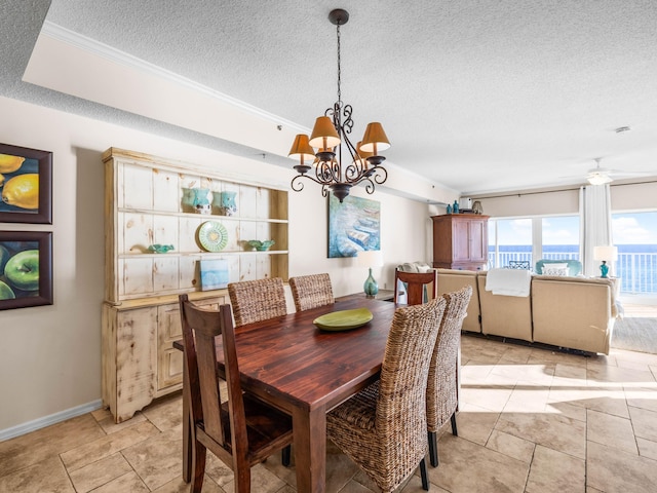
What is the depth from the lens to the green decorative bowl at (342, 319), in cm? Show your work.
Edge pixels: (313, 324), (372, 315)
Physical span across the line of sight ≈ 38.3 cm
Span in pixels = sqrt((372 - 313)^2 + (324 - 315)^2) = 60 px
Focal length ≈ 320 px
Distance from the camera = focal length * physical span / span in pixels = 320 * 38.3 / 60 = 204.3 cm
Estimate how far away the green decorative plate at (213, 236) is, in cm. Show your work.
Edge pixels: (195, 236), (228, 236)
Physical span across the line of sight ≈ 31.8 cm
Span in pixels = 228 - 195 = 33 px
Distance from the camera = focal length * physical span / span in pixels = 320 * 31.8 / 33 = 308.4 cm
